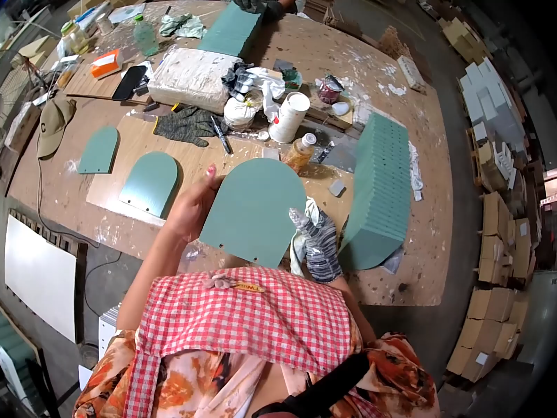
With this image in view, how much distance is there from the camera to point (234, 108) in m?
0.54

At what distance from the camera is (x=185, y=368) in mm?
141

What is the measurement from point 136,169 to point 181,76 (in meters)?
0.31

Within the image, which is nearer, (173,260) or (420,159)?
(173,260)

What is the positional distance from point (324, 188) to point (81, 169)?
0.80 meters

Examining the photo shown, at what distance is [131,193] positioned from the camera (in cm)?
47.9

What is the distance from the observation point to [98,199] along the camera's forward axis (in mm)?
472

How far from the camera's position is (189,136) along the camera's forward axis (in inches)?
22.53

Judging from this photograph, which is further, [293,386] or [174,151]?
[174,151]

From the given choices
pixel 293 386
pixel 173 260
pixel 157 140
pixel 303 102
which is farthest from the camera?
pixel 157 140

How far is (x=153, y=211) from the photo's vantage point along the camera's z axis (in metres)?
0.49

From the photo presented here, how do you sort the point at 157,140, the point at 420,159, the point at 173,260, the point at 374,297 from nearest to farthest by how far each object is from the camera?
the point at 173,260, the point at 157,140, the point at 374,297, the point at 420,159

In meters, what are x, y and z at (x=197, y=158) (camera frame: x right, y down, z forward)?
(-0.228, -0.145, 0.569)

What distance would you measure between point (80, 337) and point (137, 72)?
1998 mm

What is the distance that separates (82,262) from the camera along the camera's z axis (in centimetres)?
107.3

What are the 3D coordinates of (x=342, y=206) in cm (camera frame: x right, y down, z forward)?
(20.0, -0.8, 64.9)

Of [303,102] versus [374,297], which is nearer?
[303,102]

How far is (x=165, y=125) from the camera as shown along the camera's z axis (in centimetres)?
55.6

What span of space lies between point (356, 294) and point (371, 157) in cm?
41.8

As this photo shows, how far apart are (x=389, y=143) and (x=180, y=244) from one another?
0.61m

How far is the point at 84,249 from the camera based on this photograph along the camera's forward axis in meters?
1.09

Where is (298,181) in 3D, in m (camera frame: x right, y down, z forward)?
(0.033, -0.045, 0.349)

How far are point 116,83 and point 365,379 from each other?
3.245 feet
